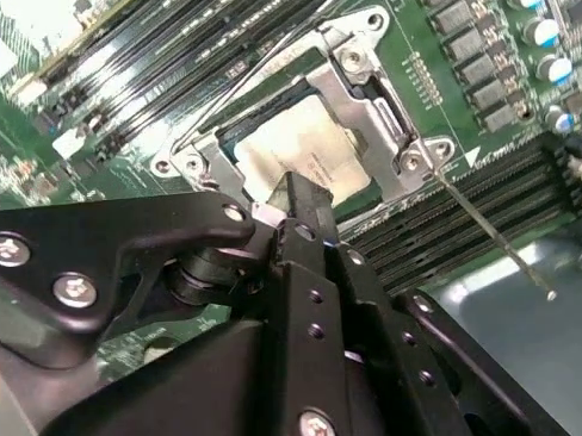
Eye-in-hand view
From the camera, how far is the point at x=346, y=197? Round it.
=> 19 centimeters
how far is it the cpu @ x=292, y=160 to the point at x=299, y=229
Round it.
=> 5 centimeters
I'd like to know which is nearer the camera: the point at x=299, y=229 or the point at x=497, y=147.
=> The point at x=299, y=229
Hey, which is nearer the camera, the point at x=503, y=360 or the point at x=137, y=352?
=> The point at x=503, y=360
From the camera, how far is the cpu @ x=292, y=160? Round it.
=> 18 centimeters
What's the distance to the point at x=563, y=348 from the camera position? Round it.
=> 17 centimeters
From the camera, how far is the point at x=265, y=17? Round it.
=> 16 centimeters
